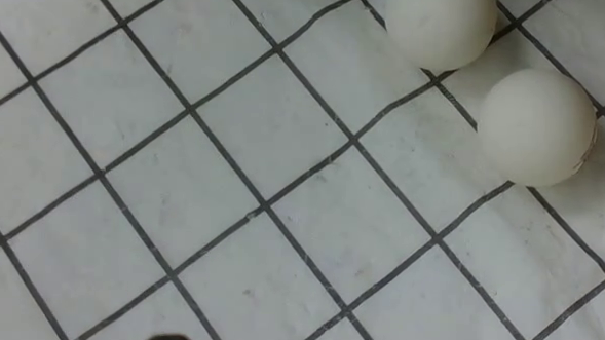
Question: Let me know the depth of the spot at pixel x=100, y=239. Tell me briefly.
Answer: In camera coordinates, the spot at pixel x=100, y=239 has a depth of 33.6 centimetres.

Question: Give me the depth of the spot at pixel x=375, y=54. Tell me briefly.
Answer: Along the camera's viewing axis, the spot at pixel x=375, y=54 is 34.8 centimetres out.

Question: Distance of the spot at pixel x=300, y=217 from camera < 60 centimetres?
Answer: yes

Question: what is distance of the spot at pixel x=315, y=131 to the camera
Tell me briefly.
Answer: In this image, the depth of the spot at pixel x=315, y=131 is roughly 34.0 centimetres.

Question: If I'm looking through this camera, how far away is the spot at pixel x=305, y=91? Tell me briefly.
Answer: The distance between the lens and the spot at pixel x=305, y=91 is 34.6 centimetres.

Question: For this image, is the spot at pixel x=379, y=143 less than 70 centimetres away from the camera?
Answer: yes

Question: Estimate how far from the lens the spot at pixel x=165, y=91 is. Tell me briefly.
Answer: Relative to the camera, the spot at pixel x=165, y=91 sits at a depth of 35.4 centimetres.

